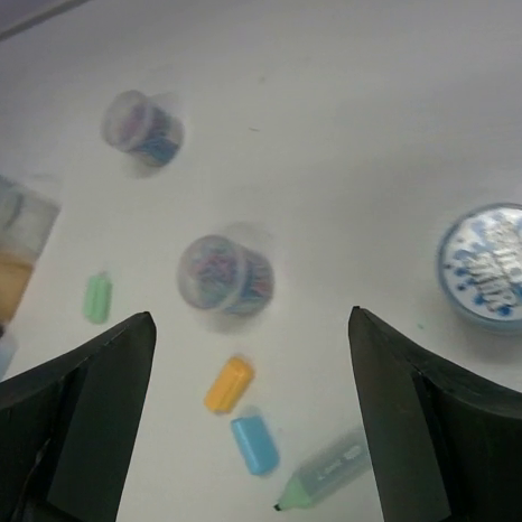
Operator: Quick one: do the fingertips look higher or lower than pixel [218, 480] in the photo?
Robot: Higher.
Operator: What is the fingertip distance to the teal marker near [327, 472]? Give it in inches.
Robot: 7.7 inches.
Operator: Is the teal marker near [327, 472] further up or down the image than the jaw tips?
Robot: Down.
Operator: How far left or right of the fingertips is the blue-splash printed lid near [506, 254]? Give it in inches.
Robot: Right: 5.0 inches.
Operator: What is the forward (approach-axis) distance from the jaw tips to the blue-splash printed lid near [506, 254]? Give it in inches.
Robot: 2.5 inches.
